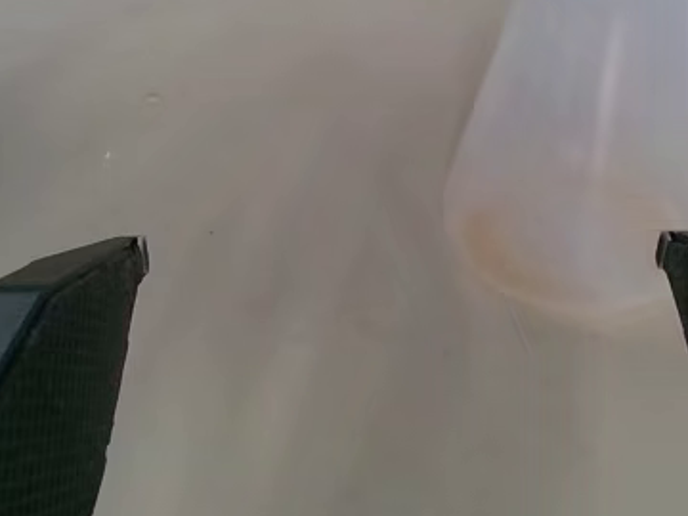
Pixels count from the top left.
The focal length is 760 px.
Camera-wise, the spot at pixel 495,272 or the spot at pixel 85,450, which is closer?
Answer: The spot at pixel 85,450 is nearer the lens.
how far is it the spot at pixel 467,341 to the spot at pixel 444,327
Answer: 0.8 cm or so.
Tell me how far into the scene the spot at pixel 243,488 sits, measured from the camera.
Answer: Its depth is about 19.4 cm.
